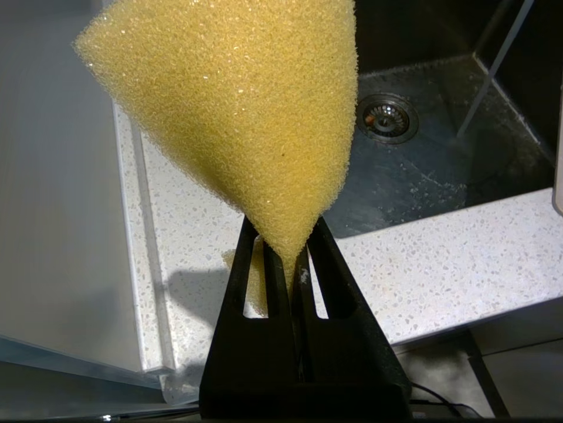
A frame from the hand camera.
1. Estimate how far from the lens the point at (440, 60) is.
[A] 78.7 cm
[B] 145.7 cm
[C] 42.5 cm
[A] 78.7 cm
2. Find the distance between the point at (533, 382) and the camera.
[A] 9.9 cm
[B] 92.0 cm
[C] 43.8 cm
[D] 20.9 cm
[B] 92.0 cm
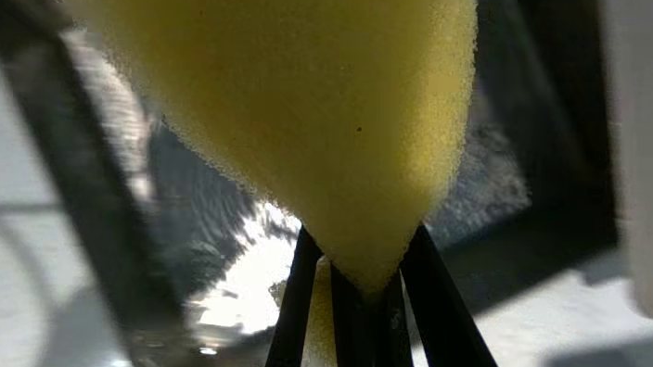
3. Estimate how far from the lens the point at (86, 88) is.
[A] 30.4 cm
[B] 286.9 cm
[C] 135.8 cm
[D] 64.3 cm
[D] 64.3 cm
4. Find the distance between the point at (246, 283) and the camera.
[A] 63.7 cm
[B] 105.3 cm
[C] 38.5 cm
[A] 63.7 cm
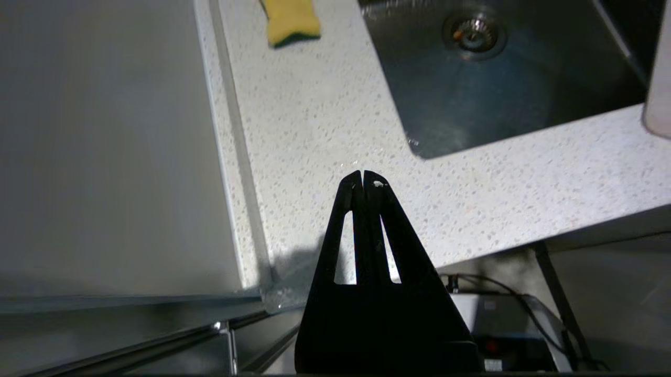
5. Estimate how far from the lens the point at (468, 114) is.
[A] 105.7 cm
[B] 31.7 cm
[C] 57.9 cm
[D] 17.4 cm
[C] 57.9 cm
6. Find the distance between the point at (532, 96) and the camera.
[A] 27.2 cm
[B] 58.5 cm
[B] 58.5 cm
